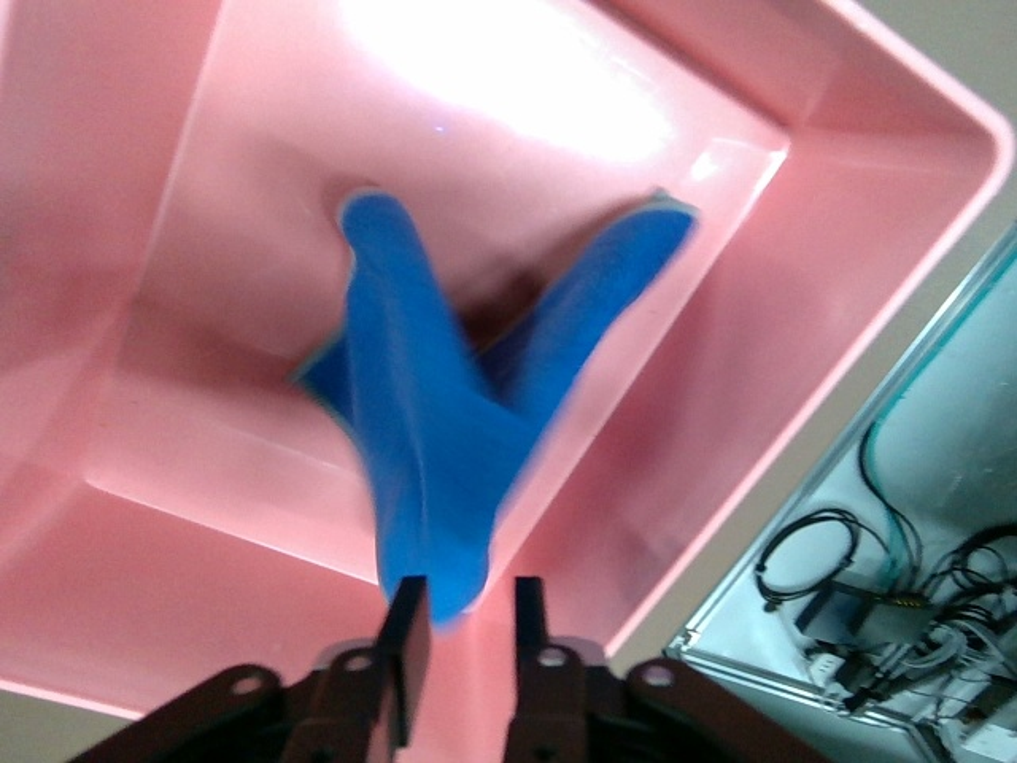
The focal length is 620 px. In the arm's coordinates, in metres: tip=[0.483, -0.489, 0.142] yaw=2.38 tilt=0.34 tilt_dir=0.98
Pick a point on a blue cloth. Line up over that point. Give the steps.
Blue cloth: pixel (447, 422)
Spot straight below the gripper: (468, 476)
Offset right in the image: about -0.007 m
Offset up in the image: about 0.021 m
Image right, in the arm's axes = (cos(yaw), sin(yaw)) = (cos(2.38), sin(2.38)) = (-0.724, 0.690)
Image up, in the arm's axes = (-sin(yaw), cos(yaw)) = (-0.690, -0.724)
Move = offset right * image right + offset up * image up = -0.007 * (-0.724, 0.690) + 0.021 * (-0.690, -0.724) = (-0.009, -0.020) m
Goal = tip + move = (0.483, -0.489) + (-0.009, -0.020) = (0.474, -0.509) m
Length of the move = sqrt((-0.009)^2 + (-0.020)^2) = 0.022 m
Lined up already (within 0.02 m)? 0.022 >= 0.02, so no
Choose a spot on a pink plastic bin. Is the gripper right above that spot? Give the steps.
Pink plastic bin: pixel (188, 533)
Spot straight below the gripper: (468, 476)
Offset right in the image: about -0.144 m
Offset up in the image: about -0.075 m
Image right, in the arm's axes = (cos(yaw), sin(yaw)) = (cos(2.38), sin(2.38)) = (-0.724, 0.690)
Image up, in the arm's axes = (-sin(yaw), cos(yaw)) = (-0.690, -0.724)
Move = offset right * image right + offset up * image up = -0.144 * (-0.724, 0.690) + (-0.075) * (-0.690, -0.724) = (0.156, -0.045) m
Goal = tip + move = (0.483, -0.489) + (0.156, -0.045) = (0.639, -0.534) m
Length of the move = sqrt(0.156^2 + (-0.045)^2) = 0.162 m
Lined up (within 0.02 m)? 0.162 >= 0.02, so no
